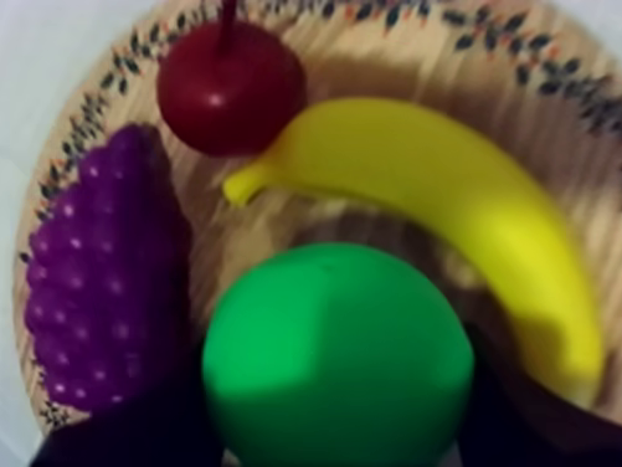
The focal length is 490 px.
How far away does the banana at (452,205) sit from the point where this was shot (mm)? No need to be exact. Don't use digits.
one hundred thirty millimetres
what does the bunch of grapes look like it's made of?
it looks like shiny molded plastic.
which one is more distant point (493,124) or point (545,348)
point (493,124)
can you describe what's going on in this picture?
some toy-looking fruit is sitting on a round, wood-look plate with a leafy pattern around its rim. there's a purple bunch of grapes on the left, a dark red fruit with a stem at the top, and a yellow banana curving down the right. a rounded green object is in front at the bottom, and the picture is a bit blurry.
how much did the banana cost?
i can't tell what it cost from the photo.
